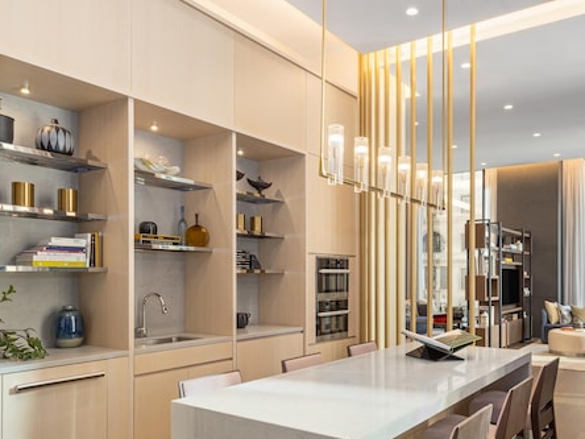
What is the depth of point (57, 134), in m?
3.232
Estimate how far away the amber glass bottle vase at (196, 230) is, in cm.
418.0
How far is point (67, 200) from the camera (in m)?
3.430
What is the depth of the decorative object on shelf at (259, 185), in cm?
473.8
